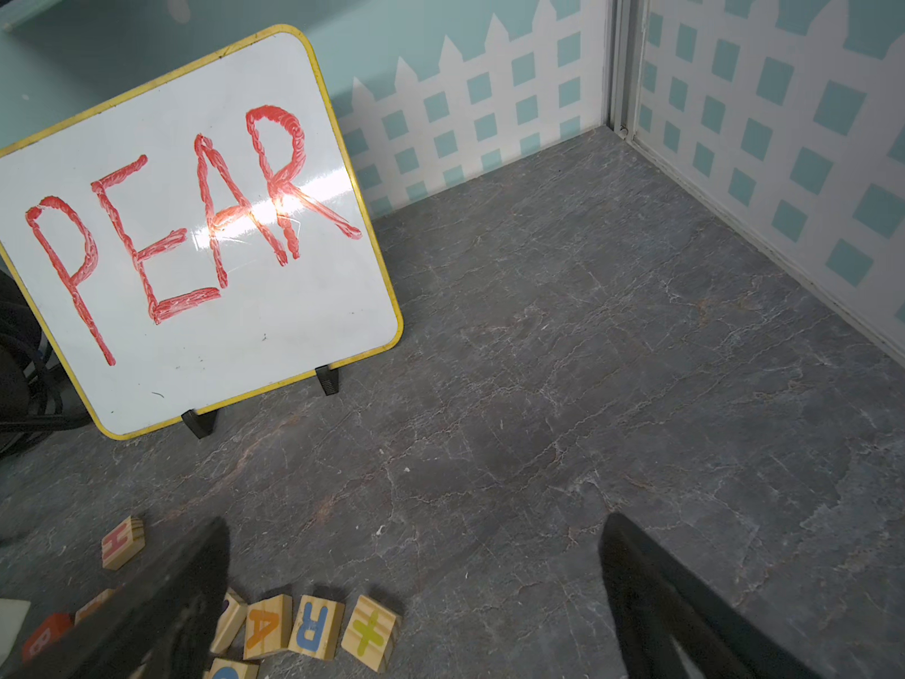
Input: Which border of the frame, left or right, lies nearest the whiteboard at (199, 335)?
Output: left
Input: If the camera had to face the cube at (267, 632) squarely, which way would it rotate, right or left?
Output: left
Input: To get rid of the cube at (267, 632) with a single half-width crop, which side should I cut away, left or right?
Output: left
